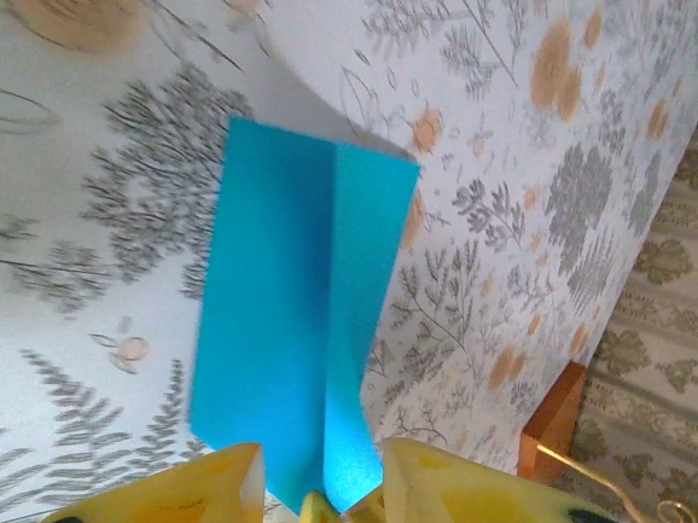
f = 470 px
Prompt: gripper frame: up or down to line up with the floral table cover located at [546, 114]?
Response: Up

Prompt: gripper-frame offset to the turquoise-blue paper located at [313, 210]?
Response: Left: 0.3 cm, up: 2.6 cm, forward: 8.9 cm

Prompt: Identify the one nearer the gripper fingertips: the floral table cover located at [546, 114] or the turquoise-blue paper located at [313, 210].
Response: Nearer: the turquoise-blue paper

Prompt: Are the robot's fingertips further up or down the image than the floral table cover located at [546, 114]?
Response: Down

